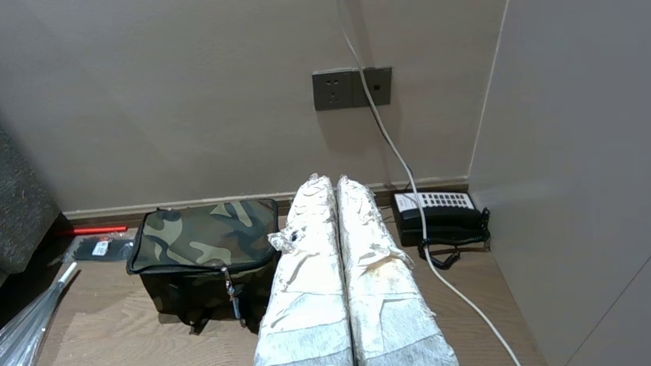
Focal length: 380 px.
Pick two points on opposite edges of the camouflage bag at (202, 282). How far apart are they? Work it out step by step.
Physical size ≈ 27.2 cm
Edge pixels: (201, 206), (204, 325)
Size in pixels = √((204 - 201)² + (325 - 206)²) = 119 px
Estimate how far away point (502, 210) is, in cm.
84.8
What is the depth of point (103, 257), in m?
1.04
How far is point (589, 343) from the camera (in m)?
0.59
